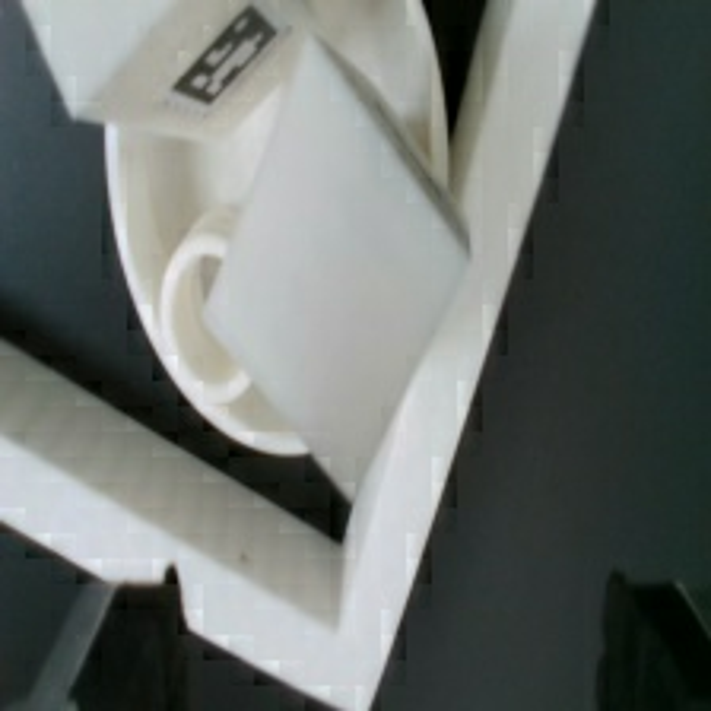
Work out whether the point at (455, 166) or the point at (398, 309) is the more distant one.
The point at (455, 166).
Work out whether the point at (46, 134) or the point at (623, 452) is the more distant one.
The point at (623, 452).
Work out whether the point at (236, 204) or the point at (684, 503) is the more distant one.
The point at (684, 503).
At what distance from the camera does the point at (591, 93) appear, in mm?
171mm.
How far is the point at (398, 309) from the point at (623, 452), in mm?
153mm.
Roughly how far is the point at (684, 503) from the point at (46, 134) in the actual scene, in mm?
258mm.
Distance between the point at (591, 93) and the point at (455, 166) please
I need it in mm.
52mm.
